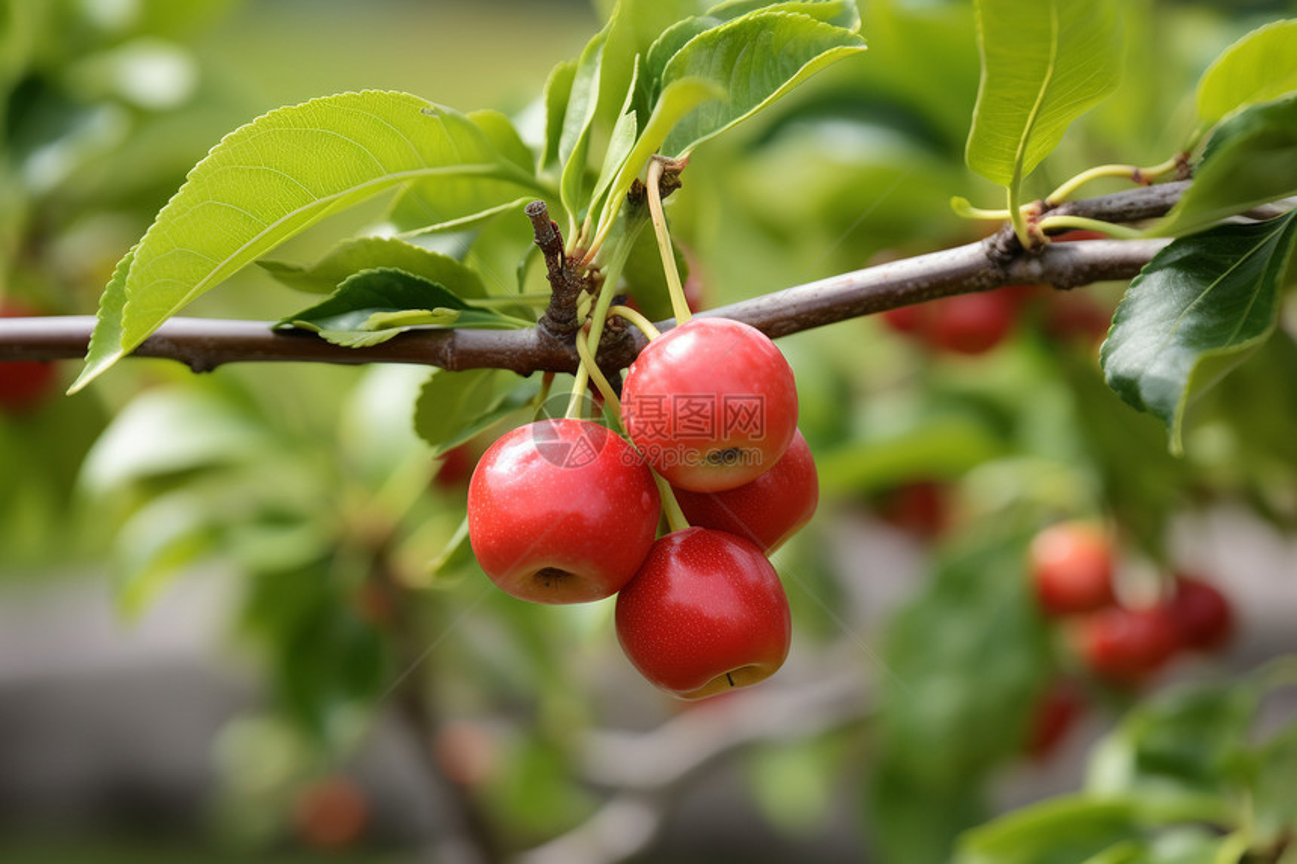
Give an estimate of the overall length of the cherry stem near 665,242. (in centimetres) A rough figure will do. 2 cm
2 cm wide hole, the cluster of red cherry near 658,472 pass or not
(yes/no) No
How wide should I open the fingers to get around the ripe red cherry near 561,511 (centimetres)? A rough figure will do. 2 cm
distance from the cherry stem near 665,242 to the ripe red cherry near 561,511 (centimetres)? A rough figure will do. 3 cm
